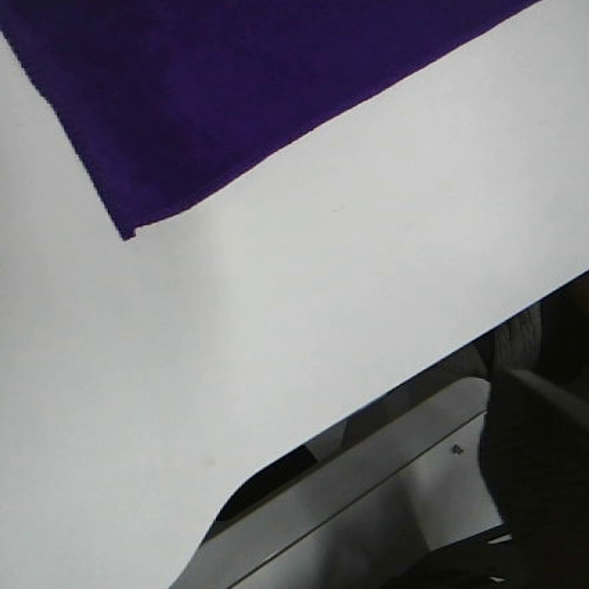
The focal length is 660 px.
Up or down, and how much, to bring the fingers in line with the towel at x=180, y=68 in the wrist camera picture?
up by 48 mm
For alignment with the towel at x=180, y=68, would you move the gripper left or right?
left
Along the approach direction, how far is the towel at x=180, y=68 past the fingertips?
146 mm
